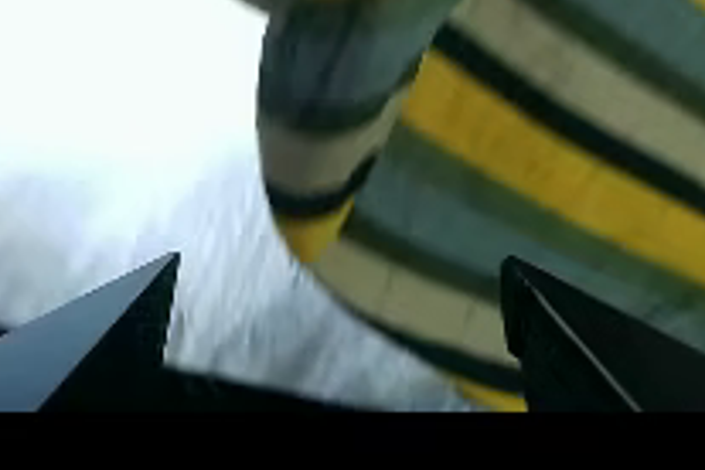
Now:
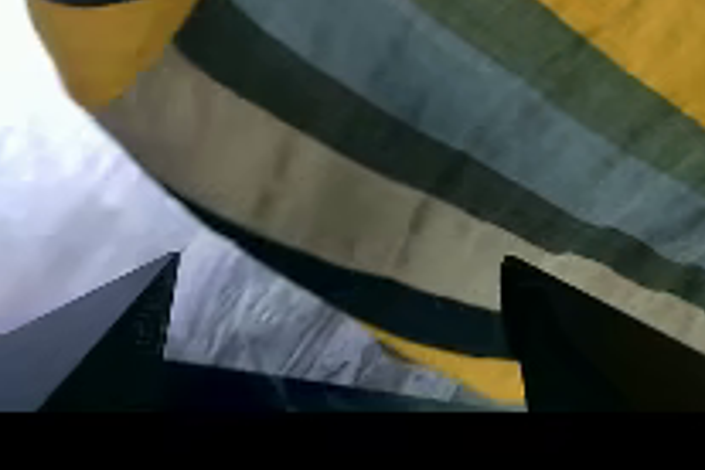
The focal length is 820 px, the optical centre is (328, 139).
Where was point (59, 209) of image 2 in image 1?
[267, 317]
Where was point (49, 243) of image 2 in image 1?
[261, 336]
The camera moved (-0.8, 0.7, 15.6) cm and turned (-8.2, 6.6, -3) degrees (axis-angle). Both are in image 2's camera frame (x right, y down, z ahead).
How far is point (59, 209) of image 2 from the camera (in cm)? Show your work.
Match in image 1: (267, 317)
Lens distortion: small
With the camera's turn undone = (267, 317) rotated by (8.2, -6.6, 3) degrees = (167, 193)
Shift in x = 167 - 59 = 108 px
Pixels from centre = 167 - 328 = -161 px
Depth = (focal length × move right - pixels from centre × move ahead) / shift = (820 × (-0.8) - (-161) × 15.6) / 108 = (-656 - (-2511.6)) / 108 = 1855.6 / 108 = 17.2 cm
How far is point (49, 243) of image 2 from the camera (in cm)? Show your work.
Match in image 1: (261, 336)
Lens distortion: small
With the camera's turn undone = (261, 336) rotated by (8.2, -6.6, 3) degrees = (160, 211)
Shift in x = 160 - 49 = 111 px
Pixels from centre = 160 - 328 = -168 px
Depth = (focal length × move right - pixels from centre × move ahead) / shift = (820 × (-0.8) - (-168) × 15.6) / 111 = (-656 - (-2620.8)) / 111 = 1964.8 / 111 = 17.7 cm
